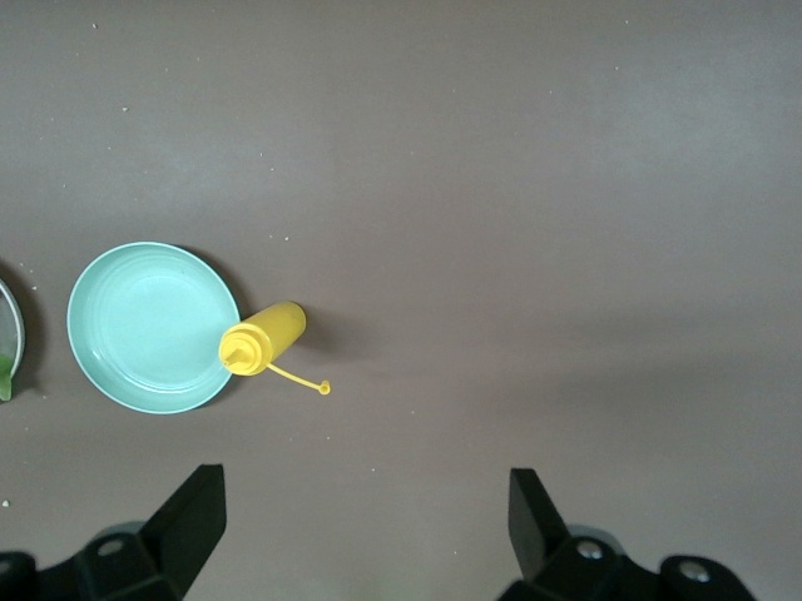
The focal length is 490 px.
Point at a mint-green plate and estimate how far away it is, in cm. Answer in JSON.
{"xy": [152, 312], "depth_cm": 55.8}
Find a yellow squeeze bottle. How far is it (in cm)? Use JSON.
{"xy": [255, 343], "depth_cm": 41.0}
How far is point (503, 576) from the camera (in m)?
0.61
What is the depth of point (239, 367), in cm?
41.1
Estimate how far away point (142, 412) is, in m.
0.58
